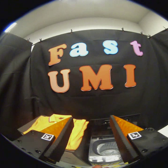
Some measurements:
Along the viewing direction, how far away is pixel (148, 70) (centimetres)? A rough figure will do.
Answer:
80 centimetres.
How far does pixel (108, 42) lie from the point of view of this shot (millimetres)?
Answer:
900 millimetres.
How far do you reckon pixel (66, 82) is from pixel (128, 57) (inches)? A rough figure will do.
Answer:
37 inches.
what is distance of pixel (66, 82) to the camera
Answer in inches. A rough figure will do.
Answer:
38 inches.
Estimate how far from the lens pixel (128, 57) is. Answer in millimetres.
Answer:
851 millimetres.
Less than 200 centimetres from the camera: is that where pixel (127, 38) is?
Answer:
Yes.
